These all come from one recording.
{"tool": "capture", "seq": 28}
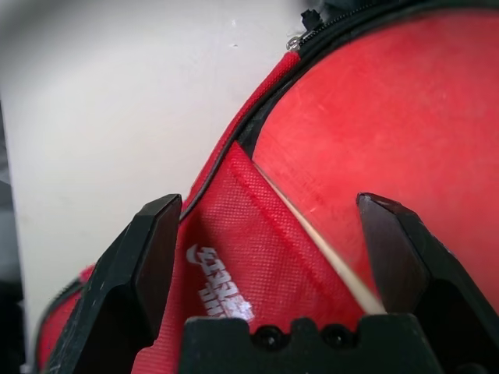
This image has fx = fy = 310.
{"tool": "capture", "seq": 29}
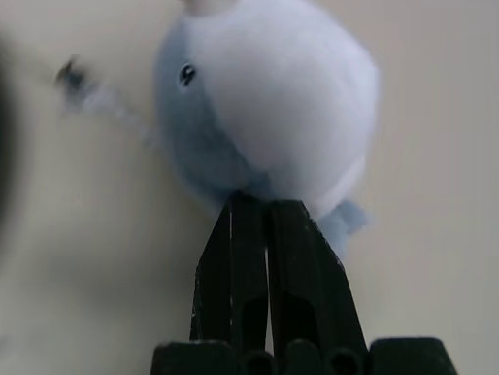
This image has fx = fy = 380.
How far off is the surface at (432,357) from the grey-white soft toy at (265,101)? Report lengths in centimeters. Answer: 8.4 centimeters
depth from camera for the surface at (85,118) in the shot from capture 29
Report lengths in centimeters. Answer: 11.5 centimeters
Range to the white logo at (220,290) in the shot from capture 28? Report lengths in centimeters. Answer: 13.0 centimeters
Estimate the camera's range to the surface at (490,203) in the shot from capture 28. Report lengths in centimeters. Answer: 12.2 centimeters
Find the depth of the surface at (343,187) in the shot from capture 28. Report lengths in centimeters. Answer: 13.3 centimeters
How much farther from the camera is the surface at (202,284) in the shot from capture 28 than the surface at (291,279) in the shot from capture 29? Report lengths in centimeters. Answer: 4.5 centimeters
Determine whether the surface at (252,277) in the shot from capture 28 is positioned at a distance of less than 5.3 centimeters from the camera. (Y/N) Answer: N
